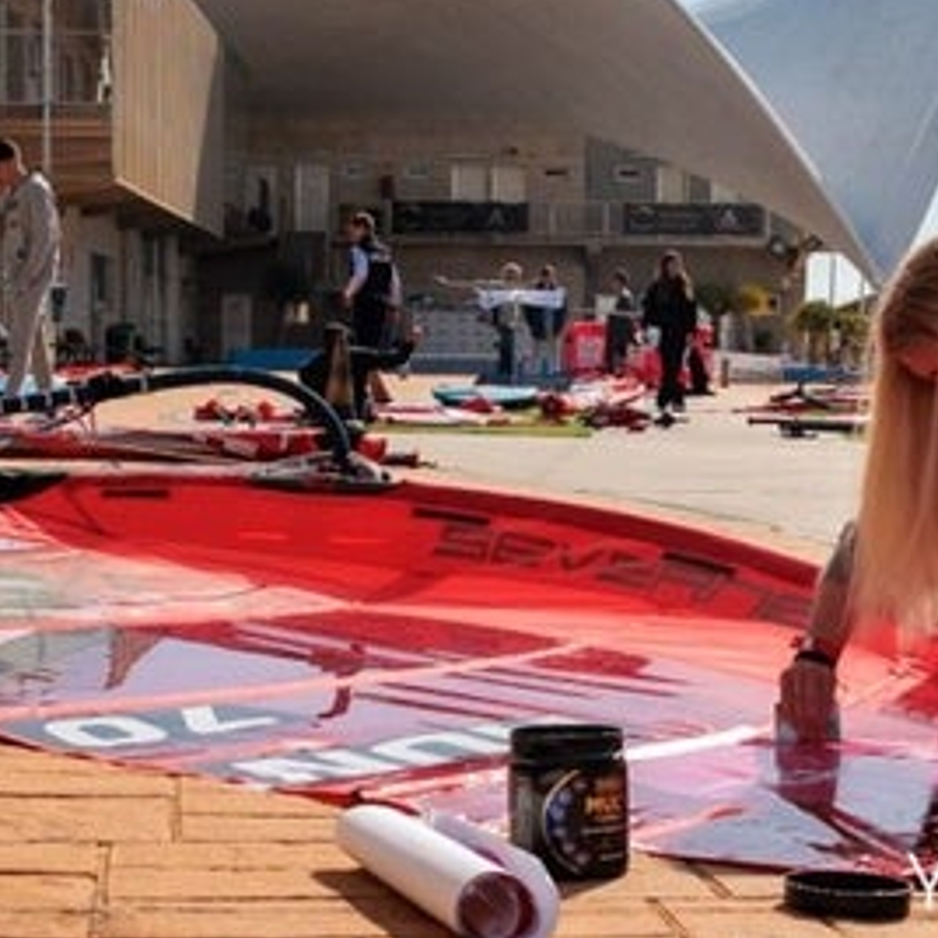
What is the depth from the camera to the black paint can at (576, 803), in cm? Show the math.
Opposite edges: (569, 721), (569, 884)
Actual size parallel to the image plane: about 17.4 cm
Size in the image = 884 - 721 = 163 px
Focal length: about 3400 px
Distance = focal length * actual size / size in the image = 3400 * 17.4 / 163 = 362.9 cm
